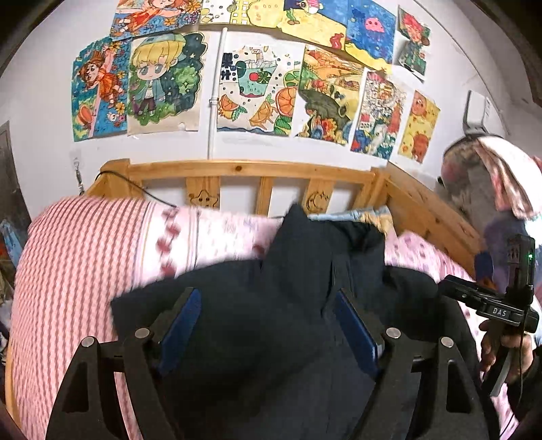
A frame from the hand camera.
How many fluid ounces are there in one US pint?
16 fluid ounces
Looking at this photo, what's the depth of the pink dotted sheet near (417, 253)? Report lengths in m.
0.433 metres
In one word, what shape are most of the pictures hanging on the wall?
Rectangular
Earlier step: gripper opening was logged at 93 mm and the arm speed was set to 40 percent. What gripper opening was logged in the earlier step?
The gripper opening was logged at 93 mm.
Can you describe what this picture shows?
A dark garment is spread out on a bed with a pink patterned sheet and a wooden rail, below a white wall covered in colourful cartoon-style pictures, with black gripper parts at the edges.
